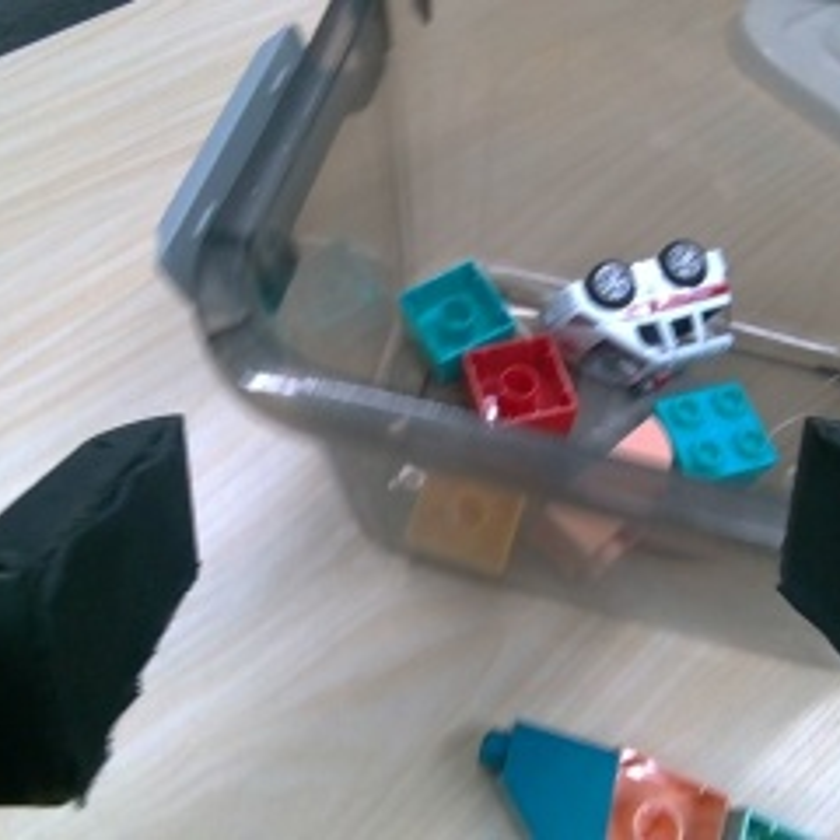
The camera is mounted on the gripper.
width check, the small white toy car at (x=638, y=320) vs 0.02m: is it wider yep
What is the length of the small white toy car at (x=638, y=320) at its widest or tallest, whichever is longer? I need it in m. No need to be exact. 0.06m
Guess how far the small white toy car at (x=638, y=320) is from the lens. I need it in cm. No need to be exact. 25cm
